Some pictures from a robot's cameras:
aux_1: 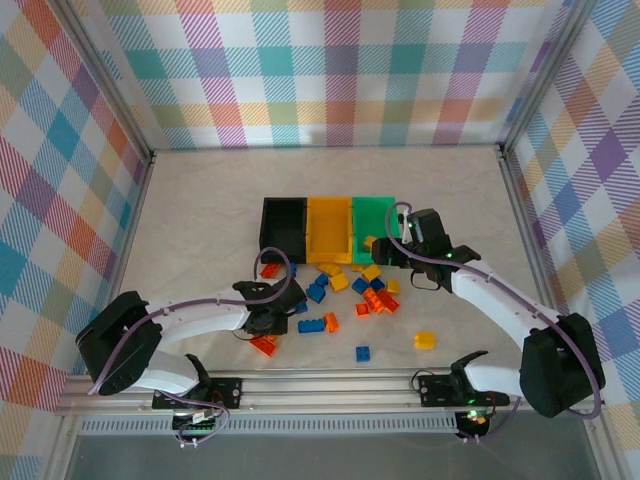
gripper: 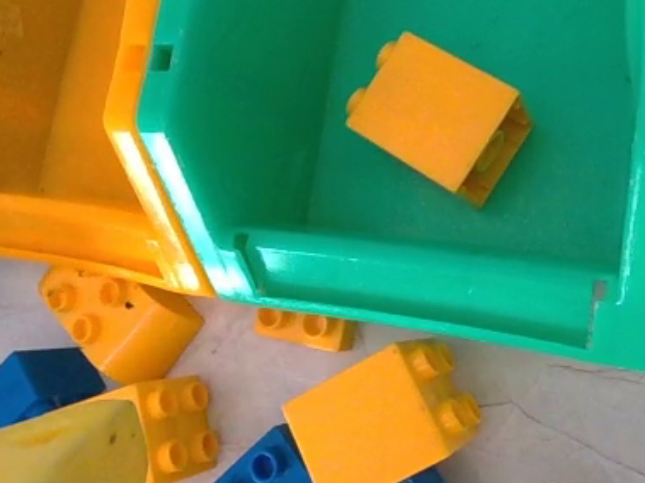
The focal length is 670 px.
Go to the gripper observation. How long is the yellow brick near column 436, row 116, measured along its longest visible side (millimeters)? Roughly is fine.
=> 49 mm
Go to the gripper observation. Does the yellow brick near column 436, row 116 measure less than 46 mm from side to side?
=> Yes
